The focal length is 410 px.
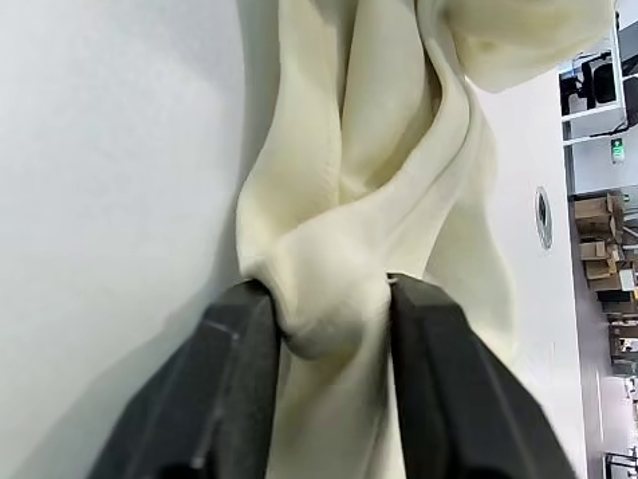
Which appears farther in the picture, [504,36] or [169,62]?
[504,36]

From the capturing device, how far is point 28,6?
0.068 meters

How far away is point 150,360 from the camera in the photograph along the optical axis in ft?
0.254

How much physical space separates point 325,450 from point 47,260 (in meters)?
0.064

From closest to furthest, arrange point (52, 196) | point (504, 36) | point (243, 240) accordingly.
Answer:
point (52, 196), point (243, 240), point (504, 36)

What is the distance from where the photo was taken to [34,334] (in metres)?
0.064

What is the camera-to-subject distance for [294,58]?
0.107m

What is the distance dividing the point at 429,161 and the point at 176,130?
0.070m

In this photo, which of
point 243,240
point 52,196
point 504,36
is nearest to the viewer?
point 52,196

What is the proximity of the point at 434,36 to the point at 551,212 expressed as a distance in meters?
0.336

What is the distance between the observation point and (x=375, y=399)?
8.5 cm

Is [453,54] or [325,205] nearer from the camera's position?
[325,205]

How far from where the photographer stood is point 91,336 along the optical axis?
0.071 metres

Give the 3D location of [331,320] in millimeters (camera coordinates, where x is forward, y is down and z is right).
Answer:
(84, 17, 3)

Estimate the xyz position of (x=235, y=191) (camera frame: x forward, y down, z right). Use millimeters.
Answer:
(94, -11, -19)

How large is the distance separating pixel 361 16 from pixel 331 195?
57 millimetres

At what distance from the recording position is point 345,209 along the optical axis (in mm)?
101

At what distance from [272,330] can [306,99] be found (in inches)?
2.33

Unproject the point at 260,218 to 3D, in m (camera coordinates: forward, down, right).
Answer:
(0.094, -0.005, -0.013)

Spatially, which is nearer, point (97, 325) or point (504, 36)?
point (97, 325)

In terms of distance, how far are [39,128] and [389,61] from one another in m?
0.089

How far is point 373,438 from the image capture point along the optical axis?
0.283ft

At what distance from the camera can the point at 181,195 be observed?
86 mm
